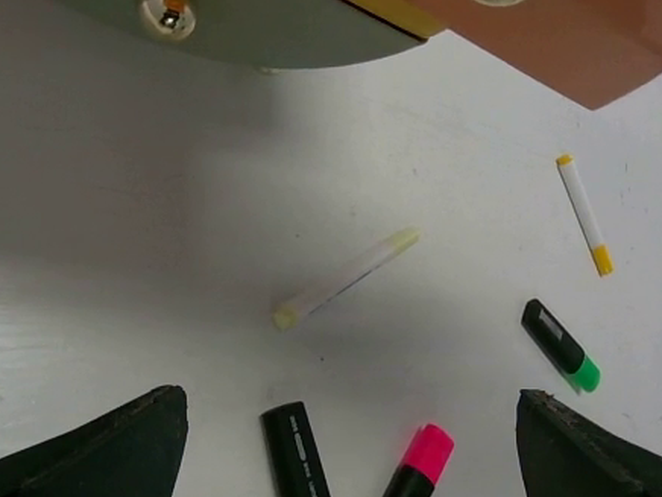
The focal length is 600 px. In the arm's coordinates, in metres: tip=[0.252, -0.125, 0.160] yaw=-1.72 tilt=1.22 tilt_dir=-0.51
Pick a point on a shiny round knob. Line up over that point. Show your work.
Shiny round knob: pixel (166, 8)
Spot straight below the gripper: (114, 418)
Gap right in the image: about -0.022 m, after correcting for the viewing angle (in raw pixels, the point is right of the landing spot)
Gap up in the image: about 0.147 m
Image right, in the arm's axes = (cos(yaw), sin(yaw)) = (cos(-1.72), sin(-1.72)) = (-0.149, -0.989)
Image up, in the arm's axes = (-sin(yaw), cos(yaw)) = (0.989, -0.149)
Move = gap right * image right + gap up * image up = -0.022 * (-0.149, -0.989) + 0.147 * (0.989, -0.149) = (0.149, 0.000) m
New position = tip + move = (0.252, -0.125) + (0.149, 0.000) = (0.401, -0.125) m
Distance to move = sqrt(0.149^2 + 0.000^2) = 0.149 m
Lined up to begin with (within 0.02 m)? 0.149 >= 0.02, so no
